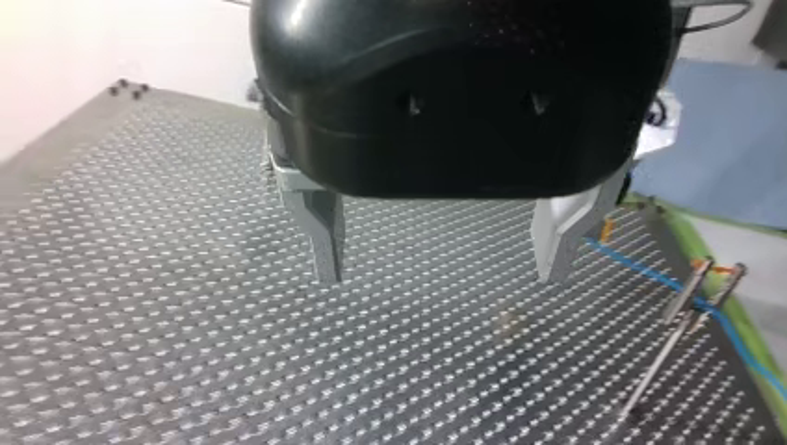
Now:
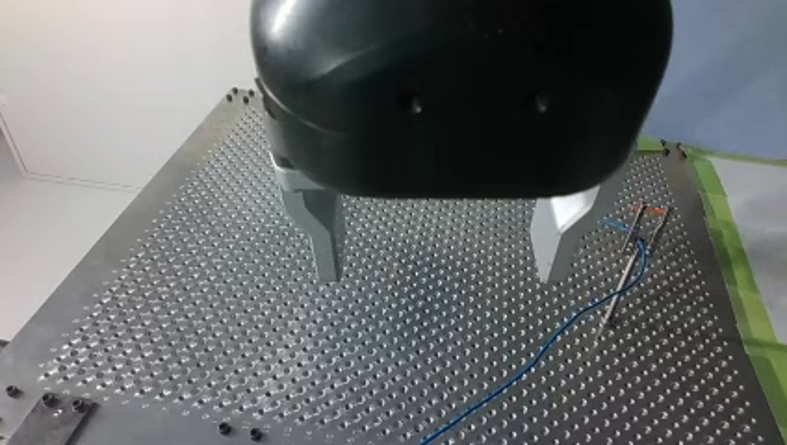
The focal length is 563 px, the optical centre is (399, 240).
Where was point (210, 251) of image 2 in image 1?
[54, 290]
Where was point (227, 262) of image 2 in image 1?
[79, 309]
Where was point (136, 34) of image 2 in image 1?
[8, 19]
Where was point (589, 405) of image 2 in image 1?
out of view
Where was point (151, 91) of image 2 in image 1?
[19, 91]
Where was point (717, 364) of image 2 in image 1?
out of view
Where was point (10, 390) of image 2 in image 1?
out of view
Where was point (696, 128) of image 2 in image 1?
[668, 182]
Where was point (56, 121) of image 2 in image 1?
out of view
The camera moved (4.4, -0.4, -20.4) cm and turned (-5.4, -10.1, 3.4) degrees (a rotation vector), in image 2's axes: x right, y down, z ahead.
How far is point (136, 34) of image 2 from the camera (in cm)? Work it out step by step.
Same point in image 1: (8, 19)
Lens distortion: small
With the camera's turn undone = (8, 19) rotated by (5.4, 10.1, -3.4) degrees = (116, 1)
Shift in y = 1 − 34 = -33 px
Pixels from centre = 1 − 240 = -239 px
Depth = (focal length × move down − pixels from centre × move ahead) ÷ shift = (563 × (-0.4) − (-239) × (-20.4)) ÷ (-33) = (-225.2 − 4875.6) ÷ (-33) = -5100.8 ÷ (-33) = 154.6 cm
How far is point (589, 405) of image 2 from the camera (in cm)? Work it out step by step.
Same point in image 1: out of view, so can't triangulate
Depth ≈ 57.0 cm
